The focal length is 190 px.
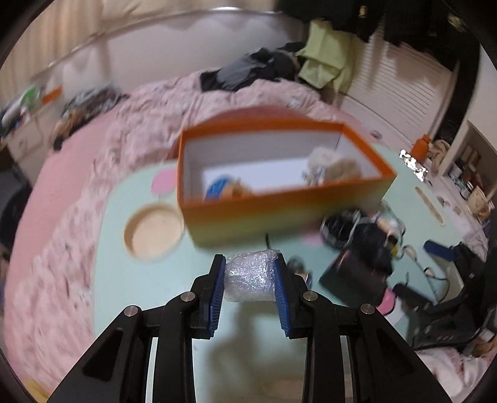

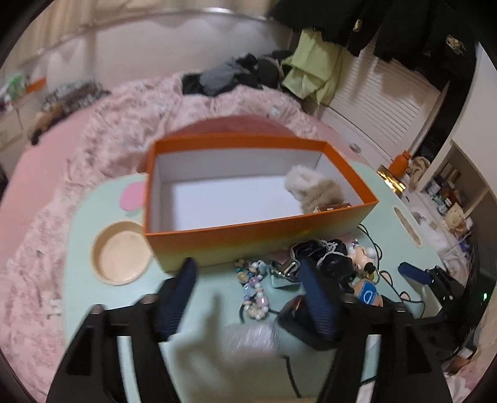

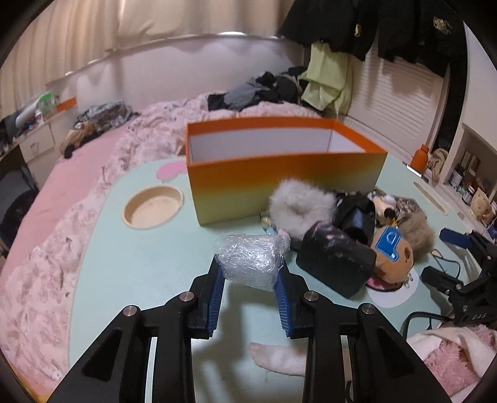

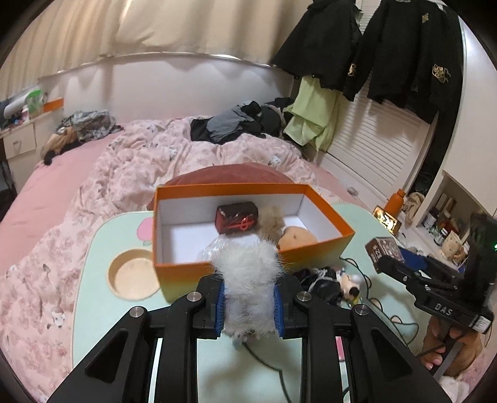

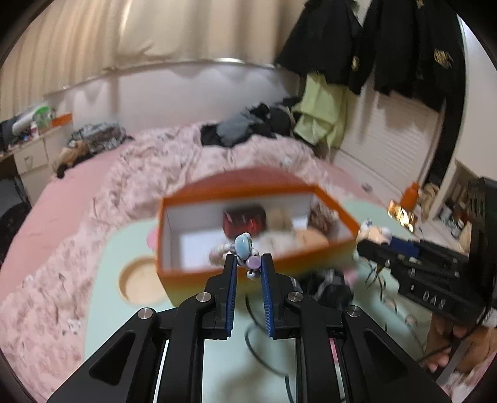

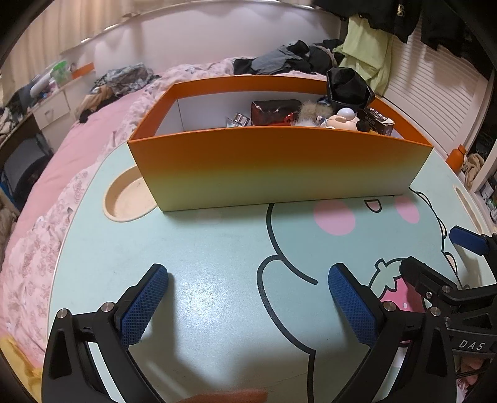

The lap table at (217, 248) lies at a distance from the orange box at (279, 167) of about 6.5 cm.
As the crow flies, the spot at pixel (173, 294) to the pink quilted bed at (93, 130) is 94.6 cm.
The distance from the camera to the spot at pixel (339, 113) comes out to 13.8 cm.
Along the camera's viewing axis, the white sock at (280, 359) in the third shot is 9.3 cm out.
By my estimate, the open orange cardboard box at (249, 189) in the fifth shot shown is 27.0 cm from the camera.
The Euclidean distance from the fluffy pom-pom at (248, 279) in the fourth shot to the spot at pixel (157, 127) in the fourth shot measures 107.7 cm.
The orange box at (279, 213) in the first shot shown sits 16.8 cm from the camera.
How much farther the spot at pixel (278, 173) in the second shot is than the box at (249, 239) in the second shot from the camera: 12.7 cm.
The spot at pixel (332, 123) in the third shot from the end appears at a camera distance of 101.2 cm.
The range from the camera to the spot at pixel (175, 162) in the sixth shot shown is 10.2 cm.
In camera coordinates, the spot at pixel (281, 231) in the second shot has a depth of 15.8 cm.
